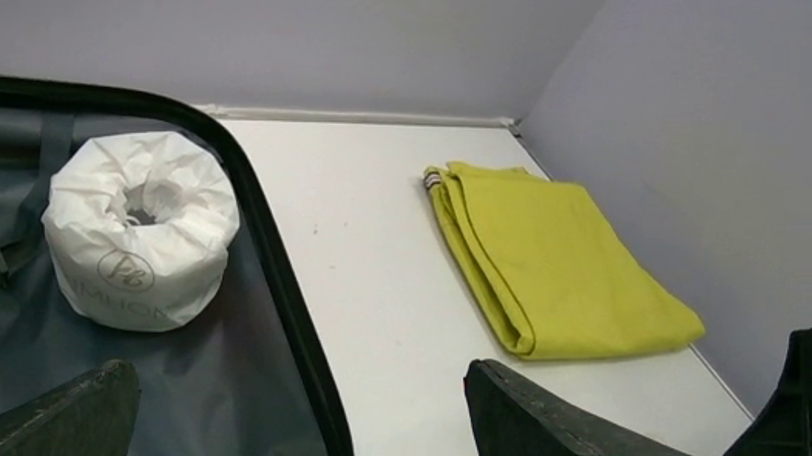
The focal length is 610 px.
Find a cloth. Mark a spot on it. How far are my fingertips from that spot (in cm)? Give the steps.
Where the fingertips would meet: at (301, 368), depth: about 14.9 cm
Cloth: at (559, 289), depth: about 68.5 cm
Forward = object depth - fingertip depth = 68.5 - 14.9 = 53.6 cm
Right of the fingertips: about 27.2 cm
Down from the fingertips: about -3.1 cm
Total distance = sqrt(forward^2 + right^2 + down^2) = sqrt(53.6^2 + 27.2^2 + (-3.1)^2) = 60.2 cm
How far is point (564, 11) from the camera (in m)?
0.851
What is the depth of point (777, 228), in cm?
72.4
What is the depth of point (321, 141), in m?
0.766
